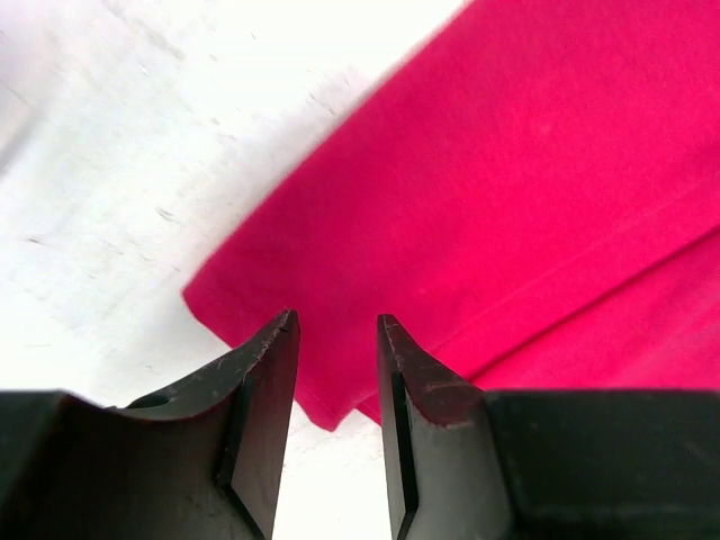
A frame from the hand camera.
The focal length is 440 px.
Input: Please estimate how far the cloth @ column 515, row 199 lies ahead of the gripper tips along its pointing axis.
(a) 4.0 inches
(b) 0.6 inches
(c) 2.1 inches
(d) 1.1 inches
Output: (c) 2.1 inches
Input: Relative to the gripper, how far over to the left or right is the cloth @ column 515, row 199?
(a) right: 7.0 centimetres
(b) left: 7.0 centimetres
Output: (a) right: 7.0 centimetres
